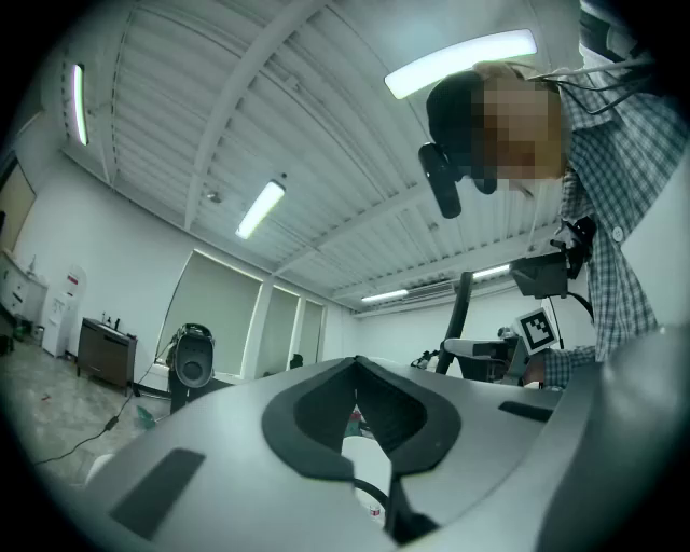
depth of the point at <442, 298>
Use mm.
3794mm
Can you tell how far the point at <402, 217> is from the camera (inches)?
89.5in
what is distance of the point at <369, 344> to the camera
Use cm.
486.1cm
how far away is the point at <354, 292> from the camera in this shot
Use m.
4.192m
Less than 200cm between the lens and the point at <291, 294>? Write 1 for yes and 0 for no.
0
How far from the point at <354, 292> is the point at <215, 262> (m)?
3.329m
